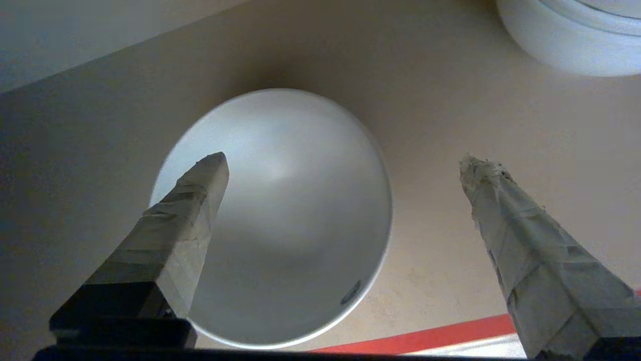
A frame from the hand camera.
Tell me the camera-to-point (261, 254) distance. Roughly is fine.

About 18cm

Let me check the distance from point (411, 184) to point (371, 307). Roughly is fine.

About 8cm

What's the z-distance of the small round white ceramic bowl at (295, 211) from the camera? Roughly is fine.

About 19cm

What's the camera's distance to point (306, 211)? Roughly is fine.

About 19cm

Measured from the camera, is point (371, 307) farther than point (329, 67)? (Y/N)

N

